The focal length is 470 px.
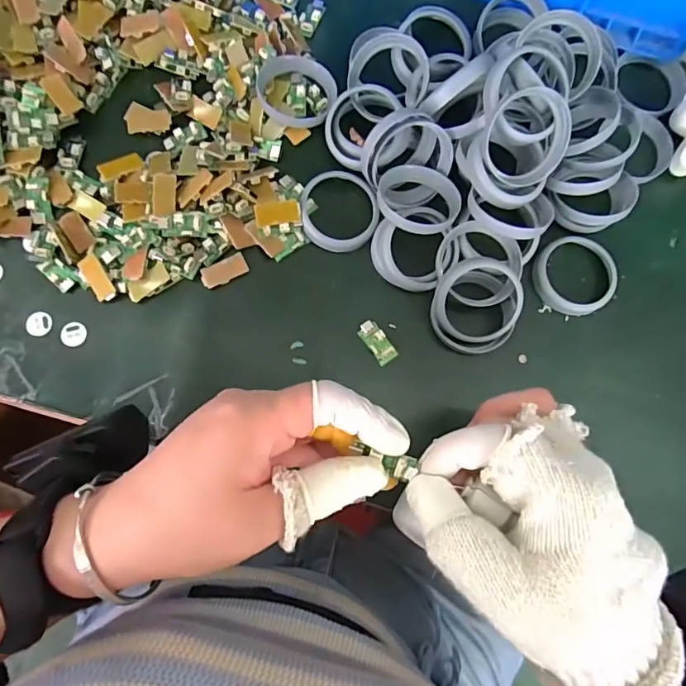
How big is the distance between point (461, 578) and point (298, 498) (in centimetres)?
7.4

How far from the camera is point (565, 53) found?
0.336m

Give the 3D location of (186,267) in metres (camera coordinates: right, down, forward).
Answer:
(-0.109, -0.053, 0.327)

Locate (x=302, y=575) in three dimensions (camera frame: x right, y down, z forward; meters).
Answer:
(-0.032, 0.184, 0.371)

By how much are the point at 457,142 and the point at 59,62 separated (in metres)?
0.305

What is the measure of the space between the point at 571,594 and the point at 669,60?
427mm

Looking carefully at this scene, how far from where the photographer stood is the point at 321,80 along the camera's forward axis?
1.205ft

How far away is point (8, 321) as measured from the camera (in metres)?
0.326

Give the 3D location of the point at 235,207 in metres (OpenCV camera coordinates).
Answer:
(-0.076, -0.096, 0.333)

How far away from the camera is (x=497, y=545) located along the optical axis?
0.193 m

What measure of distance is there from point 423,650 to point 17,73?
0.538 metres

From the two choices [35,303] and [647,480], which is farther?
[647,480]

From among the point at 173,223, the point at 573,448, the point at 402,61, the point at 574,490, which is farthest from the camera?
the point at 402,61

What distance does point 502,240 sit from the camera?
1.085 feet

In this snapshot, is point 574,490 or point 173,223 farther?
point 173,223

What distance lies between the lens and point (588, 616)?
0.183m

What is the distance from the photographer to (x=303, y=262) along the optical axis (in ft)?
1.134

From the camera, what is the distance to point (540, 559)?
0.191 metres

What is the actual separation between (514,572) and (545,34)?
35.7 cm

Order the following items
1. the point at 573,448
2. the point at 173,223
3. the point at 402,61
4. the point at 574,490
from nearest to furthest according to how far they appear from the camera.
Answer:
the point at 574,490, the point at 573,448, the point at 173,223, the point at 402,61

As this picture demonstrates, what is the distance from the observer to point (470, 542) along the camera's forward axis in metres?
0.192

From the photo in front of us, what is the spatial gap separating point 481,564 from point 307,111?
0.329 meters

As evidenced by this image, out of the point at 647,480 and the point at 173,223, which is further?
the point at 647,480
